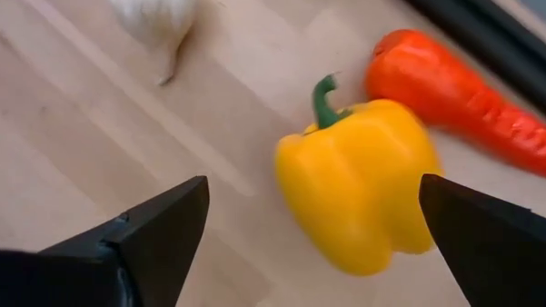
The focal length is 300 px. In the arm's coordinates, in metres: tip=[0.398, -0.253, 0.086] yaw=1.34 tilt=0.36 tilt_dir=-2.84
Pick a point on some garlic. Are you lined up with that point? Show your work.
Garlic: pixel (153, 3)
Going straight down, the gripper lands at: (315, 188)
Offset right in the image ~ -0.089 m
Offset up in the image ~ 0.092 m
Image right, in the arm's axes = (cos(yaw), sin(yaw)) = (cos(1.34), sin(1.34)) = (0.229, 0.973)
Image up, in the arm's axes = (-sin(yaw), cos(yaw)) = (-0.973, 0.229)
Move = offset right * image right + offset up * image up = -0.089 * (0.229, 0.973) + 0.092 * (-0.973, 0.229) = (-0.110, -0.066) m
Target = tip + move = (0.398, -0.253) + (-0.110, -0.066) = (0.288, -0.319) m
Distance to move = sqrt((-0.110)**2 + (-0.066)**2) = 0.128 m
Lined up (within 0.02 m)? 0.128 >= 0.02, so no
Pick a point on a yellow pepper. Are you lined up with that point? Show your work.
Yellow pepper: pixel (353, 164)
Going straight down, the gripper lands at: (315, 188)
Offset right in the image ~ 0.015 m
Offset up in the image ~ 0.010 m
Image right, in the arm's axes = (cos(yaw), sin(yaw)) = (cos(1.34), sin(1.34)) = (0.229, 0.973)
Image up, in the arm's axes = (-sin(yaw), cos(yaw)) = (-0.973, 0.229)
Move = offset right * image right + offset up * image up = 0.015 * (0.229, 0.973) + 0.010 * (-0.973, 0.229) = (-0.006, 0.017) m
Target = tip + move = (0.398, -0.253) + (-0.006, 0.017) = (0.392, -0.236) m
Distance to move = sqrt((-0.006)**2 + 0.017**2) = 0.018 m
Lined up (within 0.02 m)? 0.018 < 0.02, so yes
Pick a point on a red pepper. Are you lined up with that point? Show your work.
Red pepper: pixel (418, 75)
Going straight down, the gripper lands at: (315, 188)
Offset right in the image ~ 0.047 m
Offset up in the image ~ 0.051 m
Image right, in the arm's axes = (cos(yaw), sin(yaw)) = (cos(1.34), sin(1.34)) = (0.229, 0.973)
Image up, in the arm's axes = (-sin(yaw), cos(yaw)) = (-0.973, 0.229)
Move = offset right * image right + offset up * image up = 0.047 * (0.229, 0.973) + 0.051 * (-0.973, 0.229) = (-0.039, 0.057) m
Target = tip + move = (0.398, -0.253) + (-0.039, 0.057) = (0.359, -0.196) m
Distance to move = sqrt((-0.039)**2 + 0.057**2) = 0.069 m
Lined up (within 0.02 m)? 0.069 >= 0.02, so no
